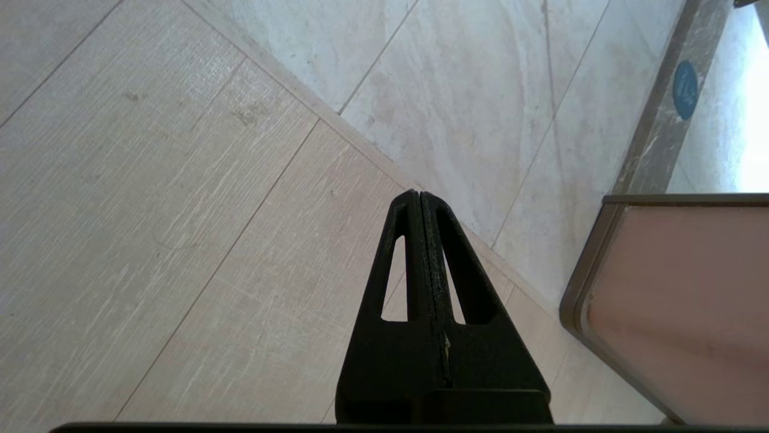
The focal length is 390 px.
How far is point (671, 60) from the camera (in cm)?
63.5
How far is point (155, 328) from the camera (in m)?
0.30
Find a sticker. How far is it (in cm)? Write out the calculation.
Location: (685, 80)
Endpoints: (685, 60), (685, 119)
Span in pixels = 119 - 60 = 59 px
Real span ≈ 9.7 cm
Depth = focal length × real span / span in pixels = 390 × 9.7 / 59 = 64.1 cm
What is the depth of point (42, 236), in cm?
26.3
